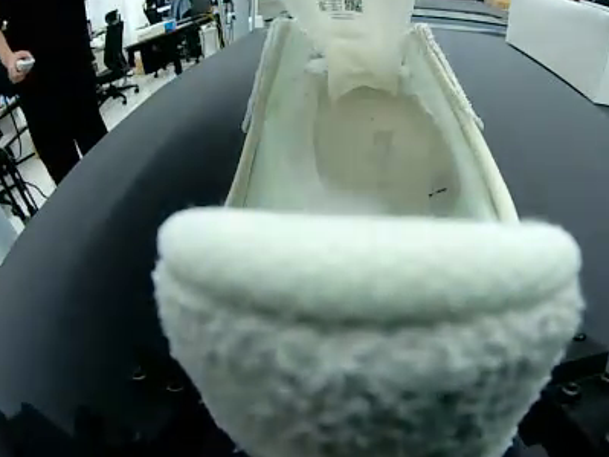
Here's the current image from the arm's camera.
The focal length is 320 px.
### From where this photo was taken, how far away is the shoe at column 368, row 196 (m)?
0.170 m

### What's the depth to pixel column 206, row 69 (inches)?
20.3 in

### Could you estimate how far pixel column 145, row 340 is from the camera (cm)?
14.8 cm

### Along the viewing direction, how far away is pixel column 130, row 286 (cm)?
17.6 cm

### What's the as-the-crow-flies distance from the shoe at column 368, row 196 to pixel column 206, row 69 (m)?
0.488 m

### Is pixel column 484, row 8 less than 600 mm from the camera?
no

